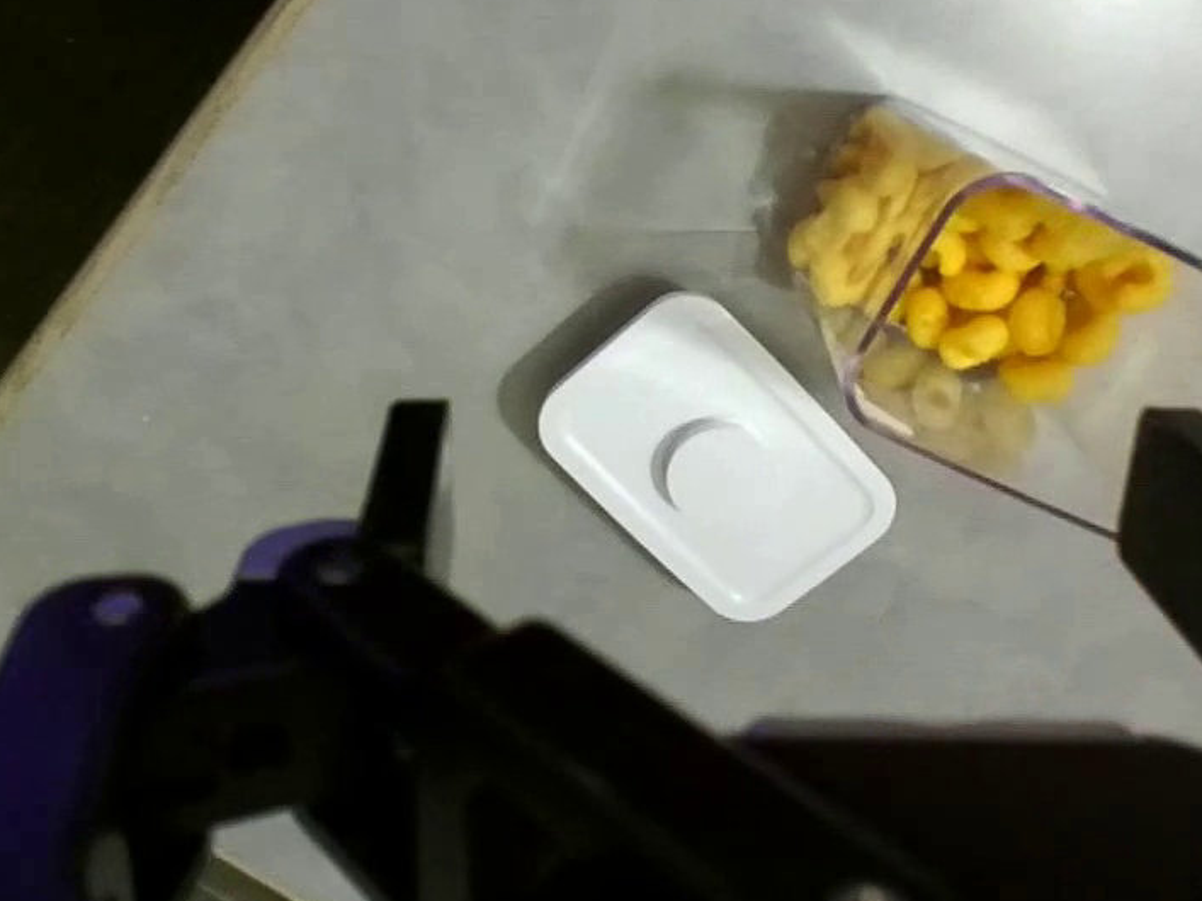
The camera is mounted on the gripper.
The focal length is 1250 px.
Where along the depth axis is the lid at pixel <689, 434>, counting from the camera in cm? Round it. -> 56 cm
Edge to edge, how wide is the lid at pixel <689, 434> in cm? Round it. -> 10 cm
